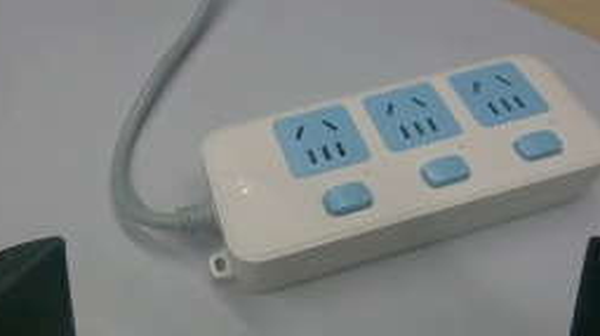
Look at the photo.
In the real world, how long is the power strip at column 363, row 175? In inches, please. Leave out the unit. 6.6
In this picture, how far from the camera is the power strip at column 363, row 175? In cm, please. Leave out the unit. 20.9
